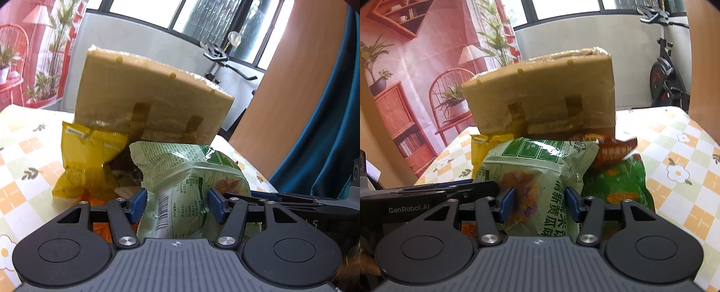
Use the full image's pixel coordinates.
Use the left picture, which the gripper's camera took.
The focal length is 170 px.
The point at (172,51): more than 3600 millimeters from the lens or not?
no
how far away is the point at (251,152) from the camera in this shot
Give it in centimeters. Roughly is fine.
65 centimeters
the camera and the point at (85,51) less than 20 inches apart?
no
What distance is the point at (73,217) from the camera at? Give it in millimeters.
77 millimeters
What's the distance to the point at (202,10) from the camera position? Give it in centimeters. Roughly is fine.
142 centimeters
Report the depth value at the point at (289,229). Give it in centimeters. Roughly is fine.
6 centimeters
